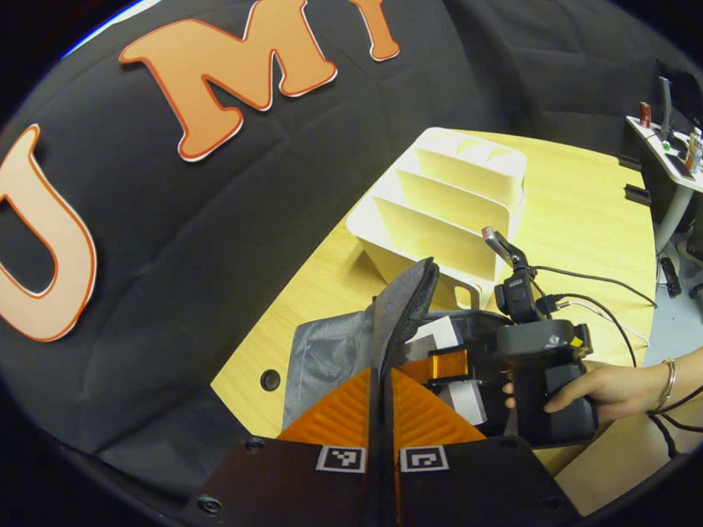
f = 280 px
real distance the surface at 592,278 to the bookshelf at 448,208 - 35.3 cm
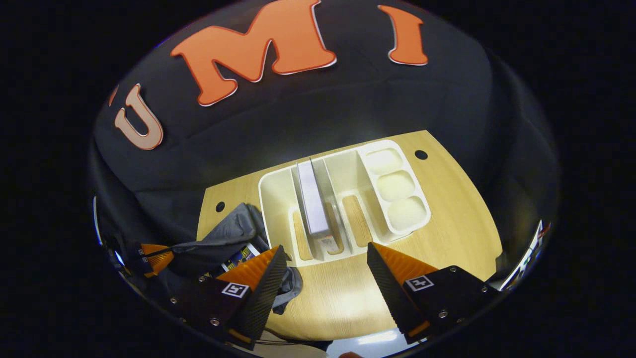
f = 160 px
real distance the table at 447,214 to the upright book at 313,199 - 46.1 cm
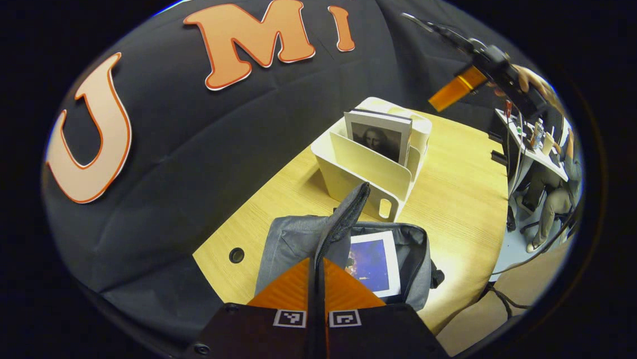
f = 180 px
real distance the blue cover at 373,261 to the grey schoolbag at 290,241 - 20.8 cm
